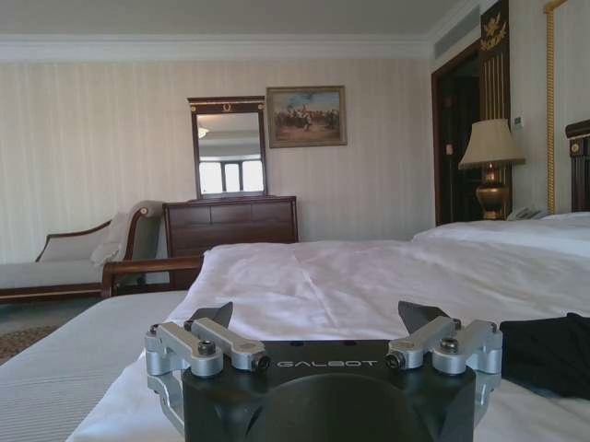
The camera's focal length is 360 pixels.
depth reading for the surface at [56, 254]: 332cm.
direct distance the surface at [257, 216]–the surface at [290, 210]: 30cm.
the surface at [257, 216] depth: 323cm.
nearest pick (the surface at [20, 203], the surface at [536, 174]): The surface at [536, 174].
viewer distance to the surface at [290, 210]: 327cm.
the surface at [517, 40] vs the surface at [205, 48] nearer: The surface at [517, 40].
